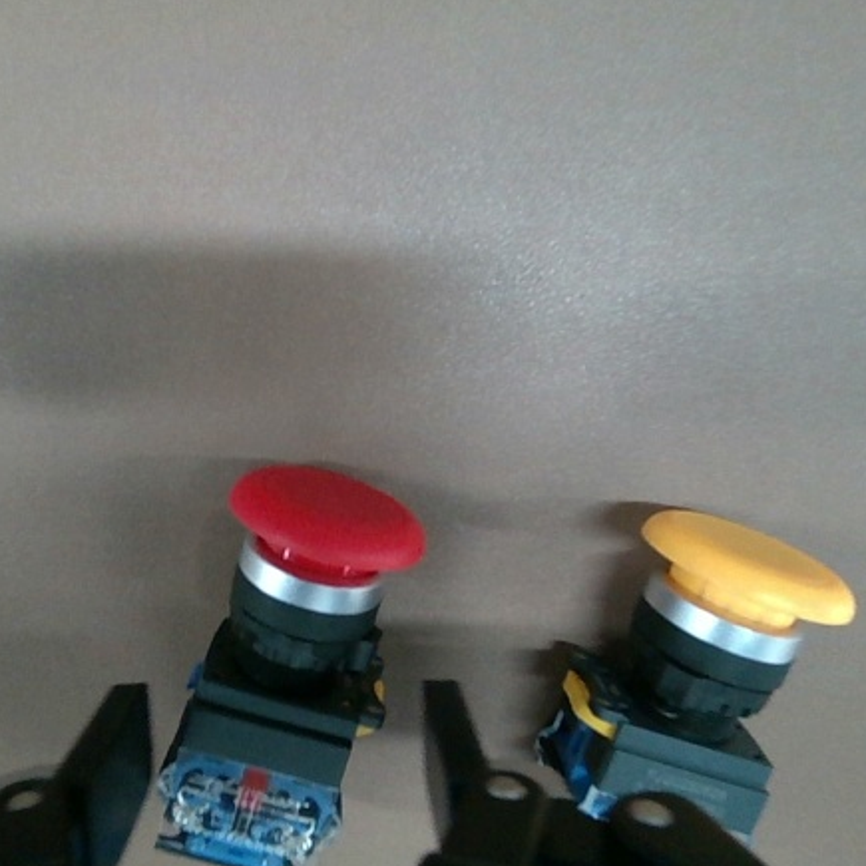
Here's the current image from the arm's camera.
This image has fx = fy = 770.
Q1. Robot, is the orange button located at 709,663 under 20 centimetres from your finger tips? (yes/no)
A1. Yes.

